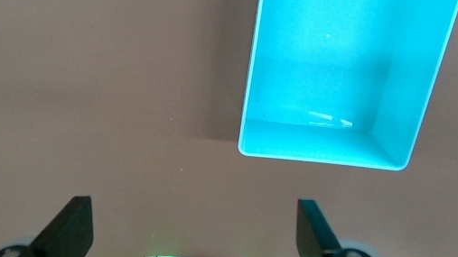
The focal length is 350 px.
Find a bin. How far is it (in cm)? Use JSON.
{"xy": [435, 42], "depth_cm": 43.2}
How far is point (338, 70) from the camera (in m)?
0.55
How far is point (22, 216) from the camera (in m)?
0.64
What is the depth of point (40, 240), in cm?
11.5
